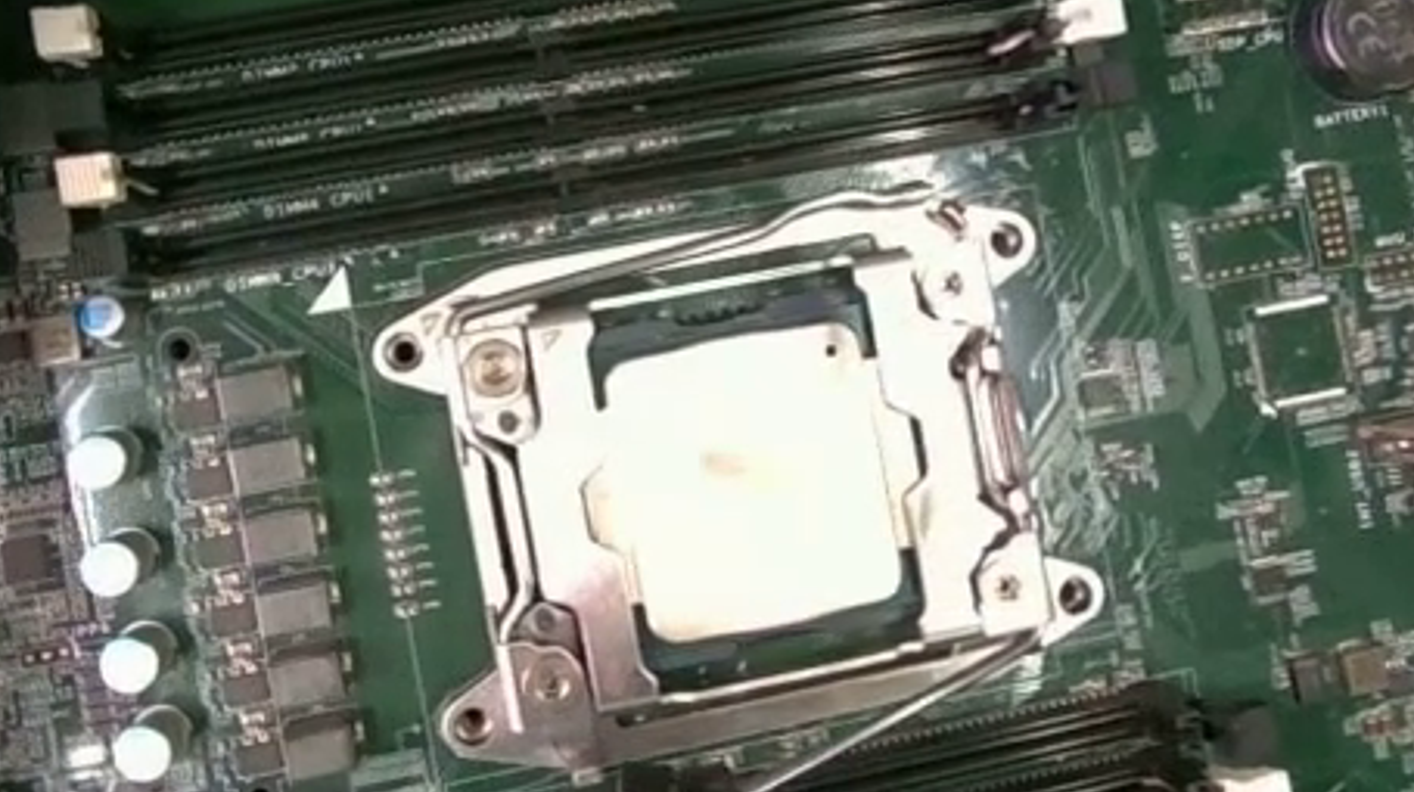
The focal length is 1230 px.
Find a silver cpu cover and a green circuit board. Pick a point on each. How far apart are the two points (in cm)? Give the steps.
Silver cpu cover: pixel (741, 436), depth ≈ 17.9 cm
Green circuit board: pixel (1278, 265), depth ≈ 19.6 cm
Difference across the image ≈ 9.2 cm
Depth difference = 19.6 - 17.9 = 1.7 cm
Distance = √(difference across the image² + depth difference²) = √(9.2² + 1.7²) = 9.4 cm
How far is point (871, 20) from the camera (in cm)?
18.9
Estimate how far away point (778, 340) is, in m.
0.180
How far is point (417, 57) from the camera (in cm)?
18.2
